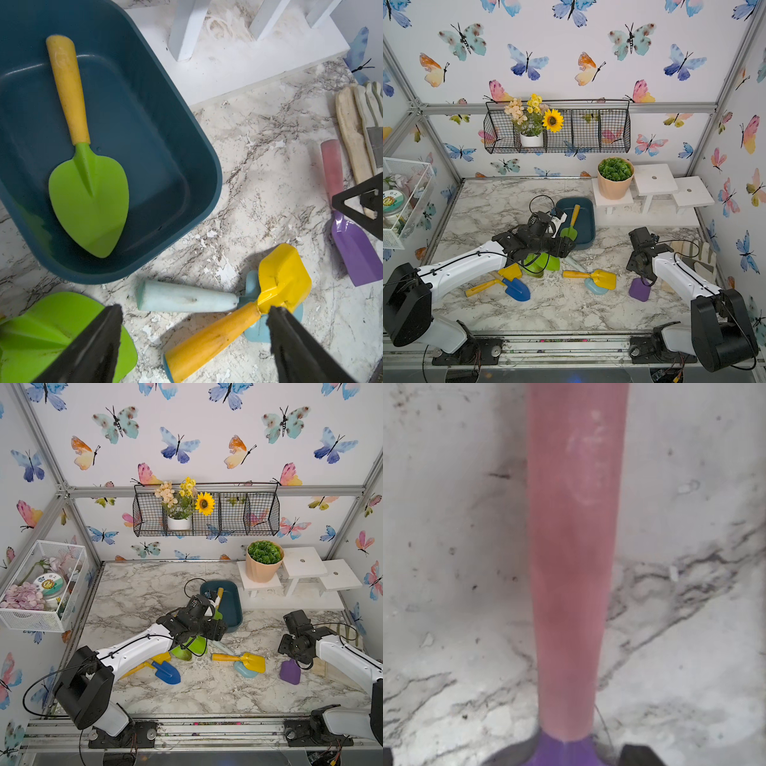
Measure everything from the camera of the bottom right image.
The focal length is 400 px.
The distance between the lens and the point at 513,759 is 141 mm.
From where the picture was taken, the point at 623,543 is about 134 mm away.
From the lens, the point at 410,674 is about 129 mm away.
